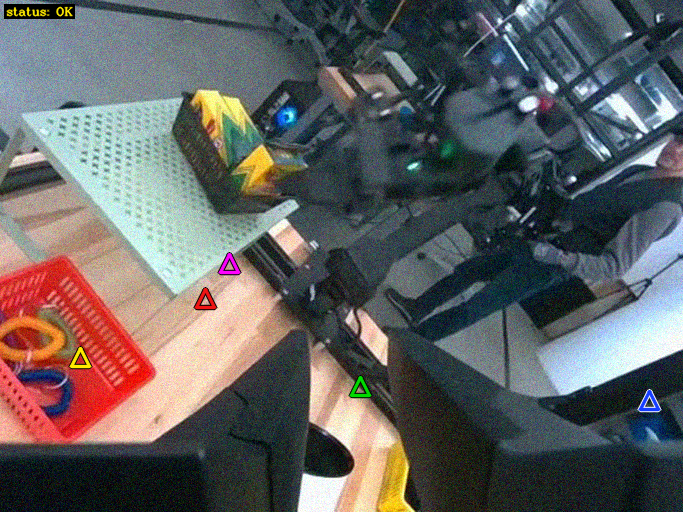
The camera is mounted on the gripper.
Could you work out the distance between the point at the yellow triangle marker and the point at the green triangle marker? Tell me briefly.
The distance is about 47.0 centimeters.
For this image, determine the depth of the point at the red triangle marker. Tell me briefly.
Depth: 63.9 centimeters.
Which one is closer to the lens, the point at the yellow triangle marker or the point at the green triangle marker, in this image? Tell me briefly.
That would be the point at the yellow triangle marker.
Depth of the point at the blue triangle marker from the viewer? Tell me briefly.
That's 65.5 centimeters.
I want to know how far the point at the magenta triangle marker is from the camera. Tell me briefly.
About 72.2 centimeters.
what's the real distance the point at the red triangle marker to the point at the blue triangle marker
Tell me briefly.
I get 63.1 centimeters.
